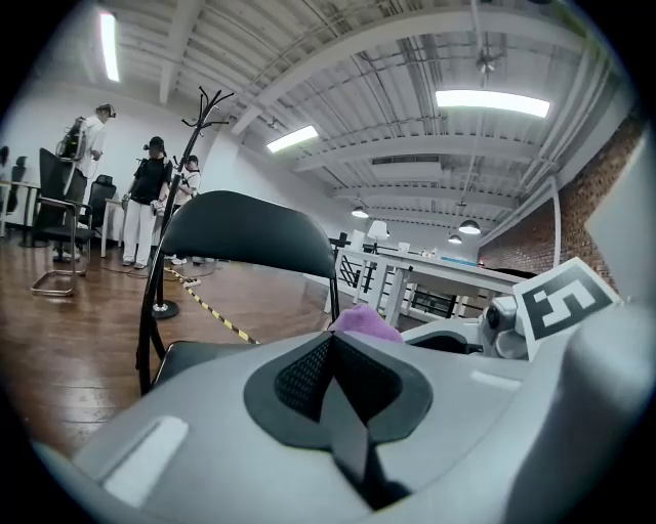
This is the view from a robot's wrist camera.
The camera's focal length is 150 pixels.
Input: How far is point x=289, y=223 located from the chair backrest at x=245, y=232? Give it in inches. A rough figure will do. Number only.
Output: 5
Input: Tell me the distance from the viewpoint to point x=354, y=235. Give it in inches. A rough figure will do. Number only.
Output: 68
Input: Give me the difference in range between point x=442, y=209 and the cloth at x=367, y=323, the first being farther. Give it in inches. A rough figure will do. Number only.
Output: 164
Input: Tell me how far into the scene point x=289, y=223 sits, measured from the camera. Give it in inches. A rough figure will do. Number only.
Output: 17
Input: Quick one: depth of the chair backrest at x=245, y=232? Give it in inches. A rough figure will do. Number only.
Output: 14
